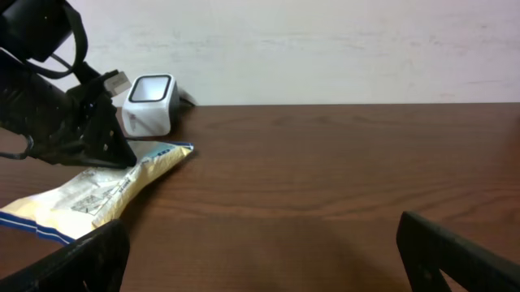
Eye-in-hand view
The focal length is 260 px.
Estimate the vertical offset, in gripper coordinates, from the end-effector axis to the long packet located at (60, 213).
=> 4.8 inches down
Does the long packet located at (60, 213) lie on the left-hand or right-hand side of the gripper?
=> left
